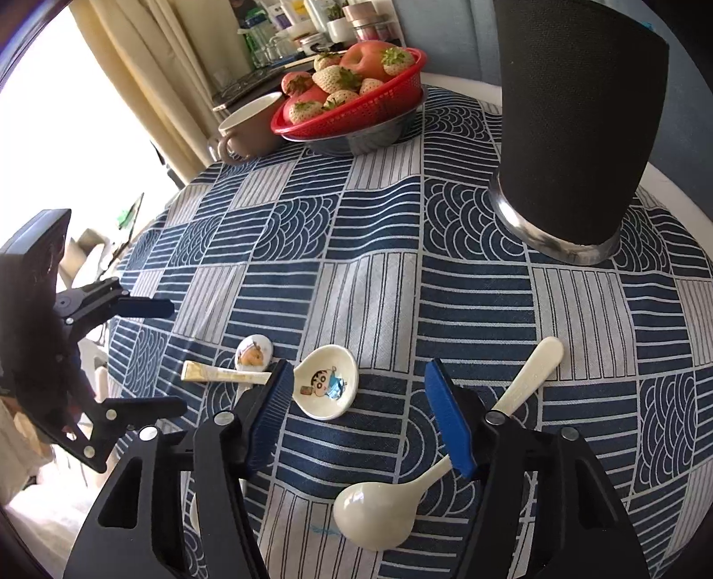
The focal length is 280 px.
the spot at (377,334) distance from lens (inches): 6
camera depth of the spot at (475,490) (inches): 4
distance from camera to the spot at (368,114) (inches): 7
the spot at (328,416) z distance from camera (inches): 5
